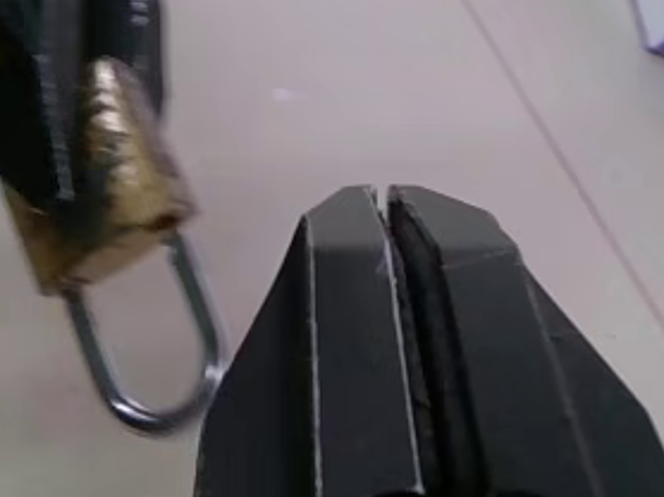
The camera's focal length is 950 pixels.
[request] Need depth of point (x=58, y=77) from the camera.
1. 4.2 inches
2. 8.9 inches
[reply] 1
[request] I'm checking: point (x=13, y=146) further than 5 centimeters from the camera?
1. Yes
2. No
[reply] 1
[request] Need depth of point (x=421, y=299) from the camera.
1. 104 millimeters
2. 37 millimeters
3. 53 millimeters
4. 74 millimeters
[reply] 4
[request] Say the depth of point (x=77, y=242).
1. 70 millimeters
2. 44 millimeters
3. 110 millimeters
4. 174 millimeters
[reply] 3
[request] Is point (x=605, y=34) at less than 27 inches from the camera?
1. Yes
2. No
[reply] 1
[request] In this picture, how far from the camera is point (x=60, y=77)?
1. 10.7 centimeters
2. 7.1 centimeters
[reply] 1
